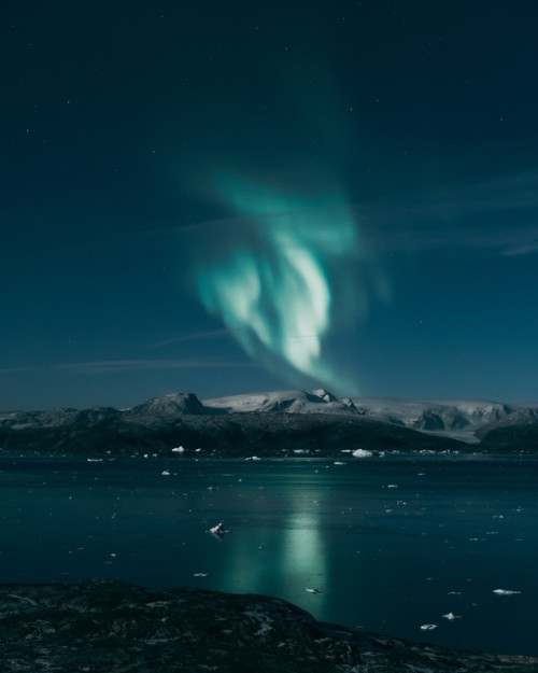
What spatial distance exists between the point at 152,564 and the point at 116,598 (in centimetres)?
1883

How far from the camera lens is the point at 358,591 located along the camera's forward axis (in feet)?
118

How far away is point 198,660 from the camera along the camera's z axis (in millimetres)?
19406

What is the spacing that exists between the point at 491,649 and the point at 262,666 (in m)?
11.6

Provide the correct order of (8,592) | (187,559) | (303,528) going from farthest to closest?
(303,528)
(187,559)
(8,592)

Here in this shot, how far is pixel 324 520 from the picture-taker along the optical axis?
2778 inches

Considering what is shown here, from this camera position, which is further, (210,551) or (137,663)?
(210,551)

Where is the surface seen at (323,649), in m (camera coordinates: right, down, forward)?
(1.68, 9.67, 21.78)

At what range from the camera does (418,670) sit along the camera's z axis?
20.9 m

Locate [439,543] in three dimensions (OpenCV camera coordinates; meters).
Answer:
(12.95, 15.69, 53.59)

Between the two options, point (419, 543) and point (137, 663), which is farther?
point (419, 543)

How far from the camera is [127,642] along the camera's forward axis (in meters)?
21.3

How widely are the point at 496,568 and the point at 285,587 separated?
14.4m

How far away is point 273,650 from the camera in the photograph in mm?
21422

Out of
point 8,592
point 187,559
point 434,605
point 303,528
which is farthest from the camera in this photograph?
point 303,528

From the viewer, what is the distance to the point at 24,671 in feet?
59.8

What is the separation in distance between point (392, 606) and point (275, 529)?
3103cm

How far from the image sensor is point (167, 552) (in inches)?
1900

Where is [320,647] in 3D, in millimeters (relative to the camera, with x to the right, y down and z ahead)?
(1583, 9634, 21859)

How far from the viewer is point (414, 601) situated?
33.8 metres

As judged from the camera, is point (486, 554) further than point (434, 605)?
Yes

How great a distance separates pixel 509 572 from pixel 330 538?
17329mm

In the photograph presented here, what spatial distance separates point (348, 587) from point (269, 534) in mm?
22481
